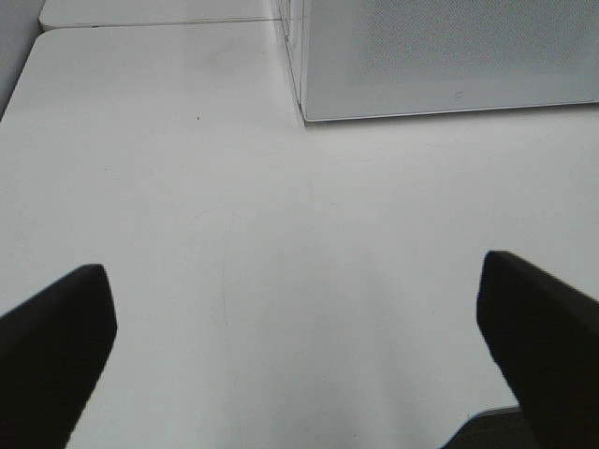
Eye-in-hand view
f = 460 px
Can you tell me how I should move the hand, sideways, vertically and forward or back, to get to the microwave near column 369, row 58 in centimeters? 8 cm right, 4 cm up, 39 cm forward
